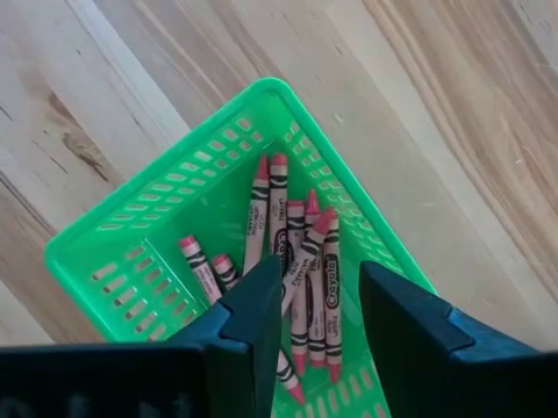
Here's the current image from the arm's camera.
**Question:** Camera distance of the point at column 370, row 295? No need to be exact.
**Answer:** 9 centimetres

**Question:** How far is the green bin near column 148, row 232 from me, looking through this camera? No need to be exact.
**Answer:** 20 centimetres

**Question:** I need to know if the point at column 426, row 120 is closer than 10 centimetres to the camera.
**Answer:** no

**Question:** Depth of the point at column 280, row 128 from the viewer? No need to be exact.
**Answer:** 17 centimetres

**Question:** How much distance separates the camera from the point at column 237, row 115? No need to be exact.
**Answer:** 14 centimetres

